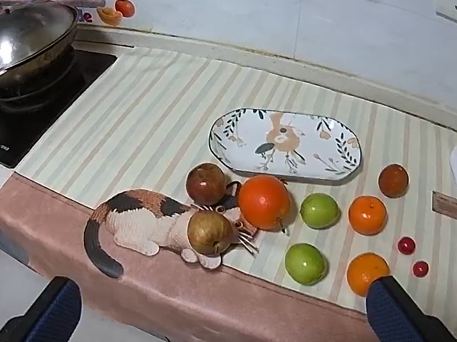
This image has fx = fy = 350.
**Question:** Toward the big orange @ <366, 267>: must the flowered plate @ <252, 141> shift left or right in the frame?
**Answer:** right

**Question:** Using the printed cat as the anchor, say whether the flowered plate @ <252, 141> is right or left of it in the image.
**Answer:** right

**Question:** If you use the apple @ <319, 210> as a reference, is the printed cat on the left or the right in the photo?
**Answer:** left

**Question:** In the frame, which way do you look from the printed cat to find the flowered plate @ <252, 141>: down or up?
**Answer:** up

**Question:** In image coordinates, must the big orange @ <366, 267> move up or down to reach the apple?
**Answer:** up

